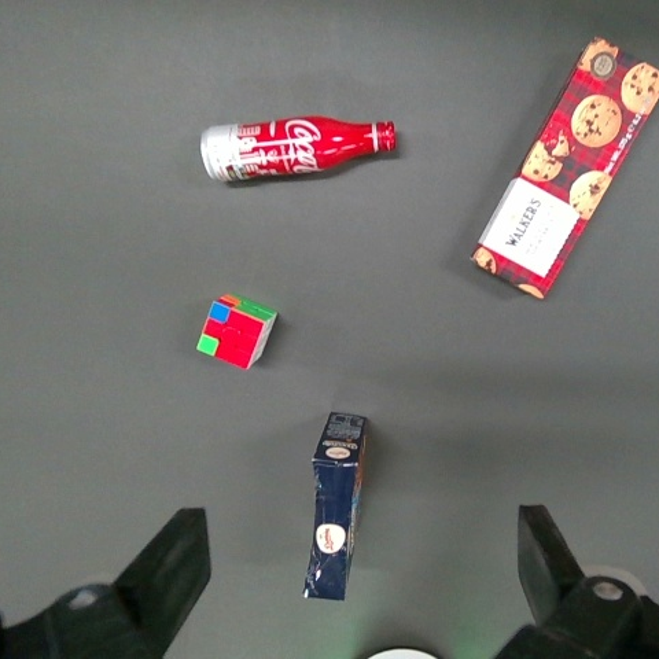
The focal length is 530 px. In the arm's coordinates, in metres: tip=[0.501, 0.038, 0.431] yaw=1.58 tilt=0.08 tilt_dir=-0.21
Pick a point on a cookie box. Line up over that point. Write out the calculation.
Cookie box: at (337, 507)
Where the gripper would land: (390, 294)
Offset right in the picture ≈ -0.043 m
Offset up in the picture ≈ -0.156 m
Picture right, in the arm's axes = (cos(yaw), sin(yaw)) = (cos(1.58), sin(1.58)) = (-0.009, 1.000)
Picture up, in the arm's axes = (-sin(yaw), cos(yaw)) = (-1.000, -0.009)
Move = offset right × picture right + offset up × picture up = -0.043 × (-0.009, 1.000) + (-0.156) × (-1.000, -0.009) = (0.156, -0.042) m
New position = tip + move = (0.501, 0.038) + (0.156, -0.042) = (0.657, -0.004) m
Distance to move = √(0.156² + (-0.042)²) = 0.162 m
Lined up before the move (within 0.02 m)? 0.162 ≥ 0.02, so no
